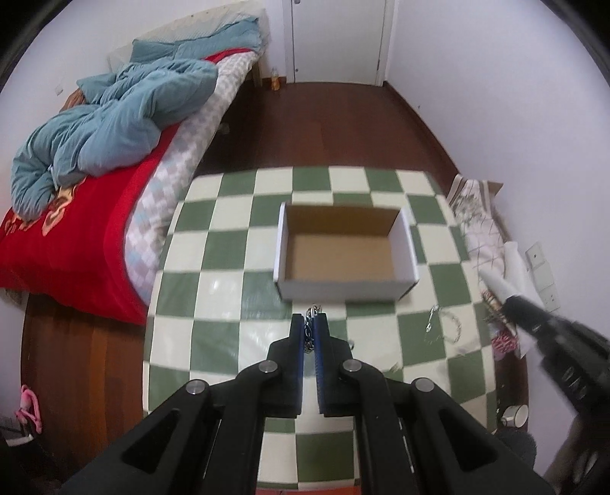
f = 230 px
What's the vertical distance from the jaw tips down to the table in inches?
~7.5 inches

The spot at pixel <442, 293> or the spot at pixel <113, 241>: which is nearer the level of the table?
The spot at pixel <442, 293>

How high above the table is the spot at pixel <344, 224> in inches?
~1.1 inches

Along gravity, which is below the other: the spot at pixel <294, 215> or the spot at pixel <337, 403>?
The spot at pixel <294, 215>

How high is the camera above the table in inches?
~12.7 inches

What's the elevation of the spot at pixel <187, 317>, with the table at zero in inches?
~0.0 inches

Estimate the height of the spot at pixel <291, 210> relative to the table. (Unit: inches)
~2.2 inches

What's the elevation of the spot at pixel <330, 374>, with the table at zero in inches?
~9.4 inches

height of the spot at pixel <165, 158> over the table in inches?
~0.8 inches

